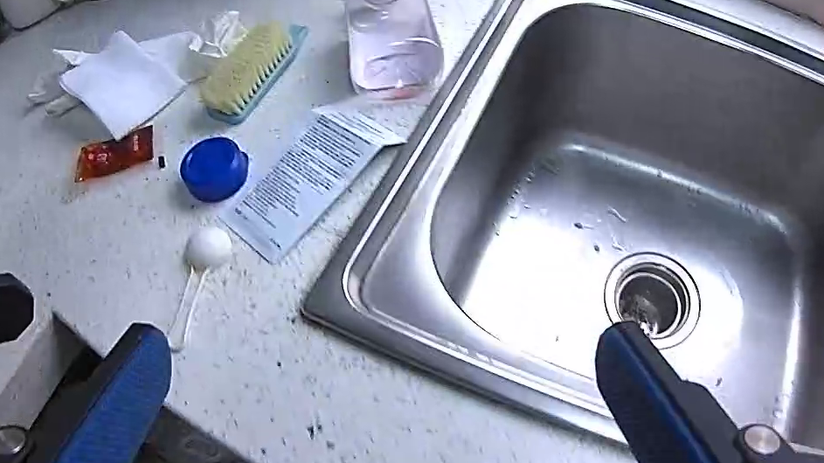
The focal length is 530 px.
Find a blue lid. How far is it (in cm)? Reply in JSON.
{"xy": [213, 169], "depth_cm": 33.0}
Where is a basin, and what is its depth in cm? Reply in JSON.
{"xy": [654, 157], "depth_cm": 53.3}
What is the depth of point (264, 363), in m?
0.266
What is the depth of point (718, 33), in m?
0.412
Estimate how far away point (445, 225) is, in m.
0.371
